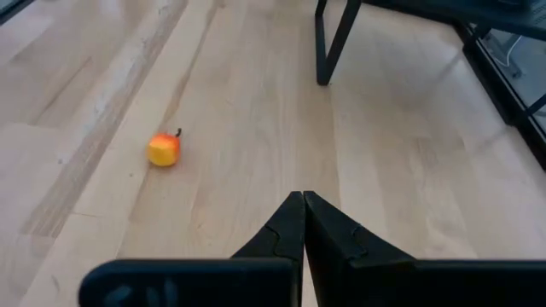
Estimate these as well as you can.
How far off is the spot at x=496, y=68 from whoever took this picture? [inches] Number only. 19.0
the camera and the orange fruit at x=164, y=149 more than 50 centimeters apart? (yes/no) No
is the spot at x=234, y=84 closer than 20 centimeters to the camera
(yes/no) No
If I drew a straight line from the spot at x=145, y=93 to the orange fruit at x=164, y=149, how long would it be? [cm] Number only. 10.5
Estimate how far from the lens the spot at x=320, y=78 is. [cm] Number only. 38.6
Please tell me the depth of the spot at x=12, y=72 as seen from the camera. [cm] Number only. 29.8
